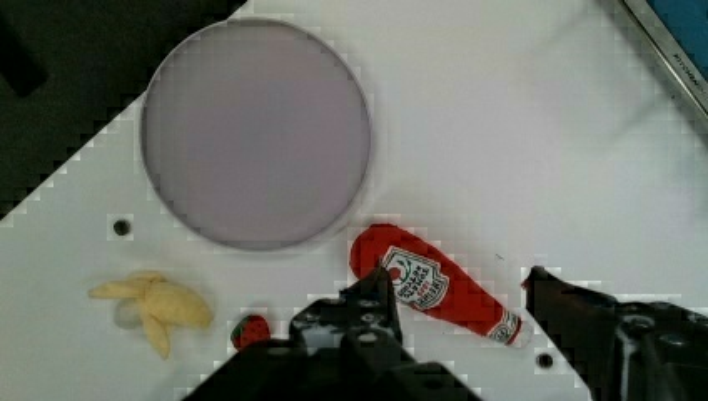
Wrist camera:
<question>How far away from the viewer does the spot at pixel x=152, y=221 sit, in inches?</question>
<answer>21.9 inches</answer>
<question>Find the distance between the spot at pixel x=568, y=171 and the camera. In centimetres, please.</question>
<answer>57.9 centimetres</answer>
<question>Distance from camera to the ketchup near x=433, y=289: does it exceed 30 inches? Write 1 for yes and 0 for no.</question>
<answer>0</answer>
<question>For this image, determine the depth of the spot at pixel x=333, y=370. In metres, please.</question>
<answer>0.106 metres</answer>
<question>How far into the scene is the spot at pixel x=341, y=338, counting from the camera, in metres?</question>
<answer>0.112 metres</answer>
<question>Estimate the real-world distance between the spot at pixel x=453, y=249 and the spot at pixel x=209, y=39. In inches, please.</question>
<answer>13.3 inches</answer>
